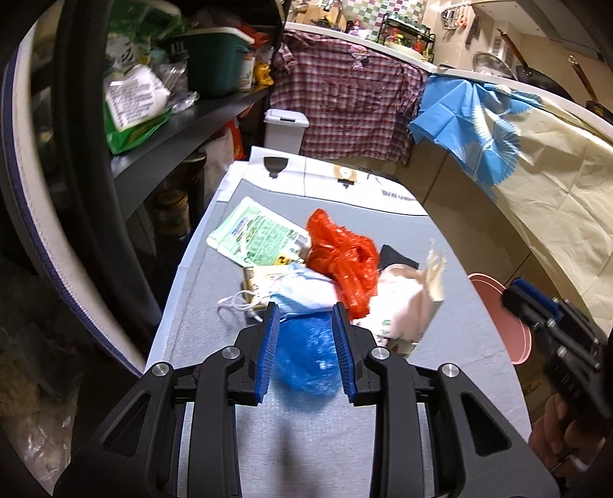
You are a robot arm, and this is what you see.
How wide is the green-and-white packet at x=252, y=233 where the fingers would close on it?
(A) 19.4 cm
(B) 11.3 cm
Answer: B
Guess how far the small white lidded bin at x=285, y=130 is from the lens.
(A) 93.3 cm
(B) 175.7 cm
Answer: A
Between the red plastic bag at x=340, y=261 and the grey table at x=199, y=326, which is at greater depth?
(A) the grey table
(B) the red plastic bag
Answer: B
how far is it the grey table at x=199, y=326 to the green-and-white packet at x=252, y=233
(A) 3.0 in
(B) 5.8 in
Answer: B
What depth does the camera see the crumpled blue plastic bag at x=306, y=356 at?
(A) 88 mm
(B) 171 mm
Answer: B
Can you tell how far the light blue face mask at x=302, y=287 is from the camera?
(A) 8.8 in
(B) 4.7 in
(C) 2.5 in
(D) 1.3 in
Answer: A
